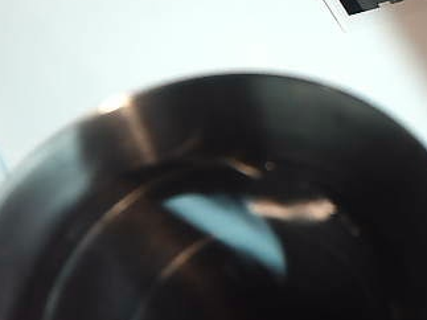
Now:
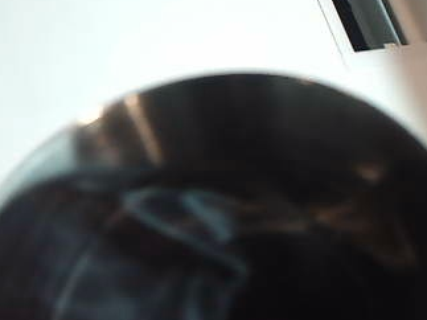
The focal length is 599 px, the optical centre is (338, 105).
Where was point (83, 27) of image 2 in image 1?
[85, 26]
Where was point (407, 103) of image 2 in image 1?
[408, 54]
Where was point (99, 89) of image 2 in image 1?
[108, 79]
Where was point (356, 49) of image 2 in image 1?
[350, 12]
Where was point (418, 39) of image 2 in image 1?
out of view
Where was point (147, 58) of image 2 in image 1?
[148, 47]
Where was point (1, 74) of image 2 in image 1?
[17, 78]
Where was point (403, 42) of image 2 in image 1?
out of view
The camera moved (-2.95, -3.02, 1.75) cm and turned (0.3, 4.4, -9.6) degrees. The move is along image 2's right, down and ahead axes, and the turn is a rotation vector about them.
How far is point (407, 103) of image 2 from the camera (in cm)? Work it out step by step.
Same point in image 1: (408, 54)
Lens distortion: small
With the camera's turn undone = (408, 54) rotated by (-0.3, -4.4, 9.6) degrees = (369, 66)
Shift in x = 369 - 407 = -38 px
Pixels from centre = 369 - 338 = 31 px
Depth = (focal length * move right - pixels from centre * move ahead) / shift = (599 * (-2.95) - 31 * 1.75) / (-38) = (-1767.05 - 54.25) / (-38) = -1821.3 / (-38) = 47.9 cm
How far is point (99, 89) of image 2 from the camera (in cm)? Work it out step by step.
Same point in image 1: (108, 79)
Lens distortion: small
With the camera's turn undone = (108, 79) rotated by (-0.3, -4.4, 9.6) degrees = (61, 38)
Shift in y = 38 - 89 = -51 px
Pixels from centre = 38 - 105 = -67 px
Depth = (focal length * move down - pixels from centre * move ahead) / shift = (599 * (-3.02) - (-67) * 1.75) / (-51) = (-1808.98 - (-117.25)) / (-51) = -1691.73 / (-51) = 33.2 cm
